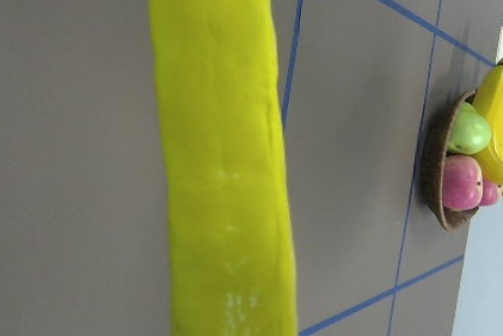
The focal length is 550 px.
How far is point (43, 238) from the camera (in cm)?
34.2
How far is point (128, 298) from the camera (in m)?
0.407
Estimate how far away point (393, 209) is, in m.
0.806
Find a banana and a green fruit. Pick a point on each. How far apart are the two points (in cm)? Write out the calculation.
Banana: at (213, 32), depth ≈ 13.7 cm
Green fruit: at (470, 136), depth ≈ 82.9 cm
Gap across the image ≈ 40.6 cm
Depth gap = 82.9 - 13.7 = 69.2 cm
Distance = √(gap across the image² + depth gap²) = √(40.6² + 69.2²) = 80.2 cm
